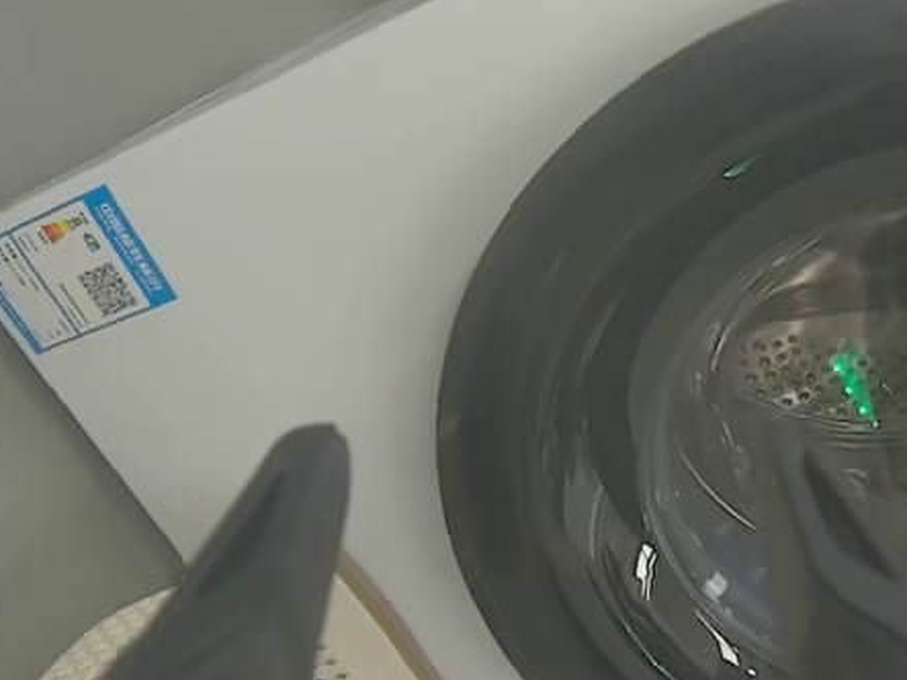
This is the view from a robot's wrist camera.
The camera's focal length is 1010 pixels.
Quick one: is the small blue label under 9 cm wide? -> Yes.
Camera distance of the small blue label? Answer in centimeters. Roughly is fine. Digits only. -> 54
